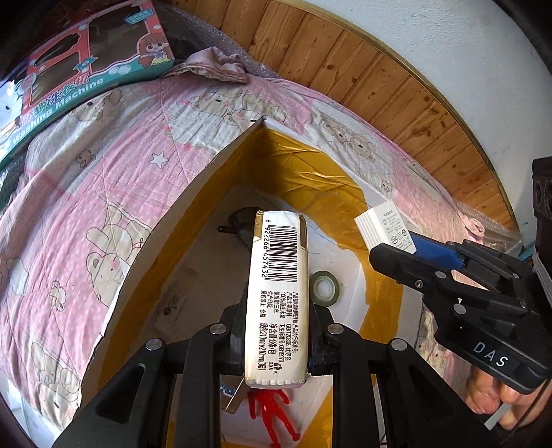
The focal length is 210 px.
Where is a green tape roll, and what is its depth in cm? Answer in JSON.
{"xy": [323, 283], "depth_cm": 26.9}
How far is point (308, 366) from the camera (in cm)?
7.1
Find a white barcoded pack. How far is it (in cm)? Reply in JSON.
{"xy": [276, 321], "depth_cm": 7.4}
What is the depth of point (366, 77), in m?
0.37
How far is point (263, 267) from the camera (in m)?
0.09
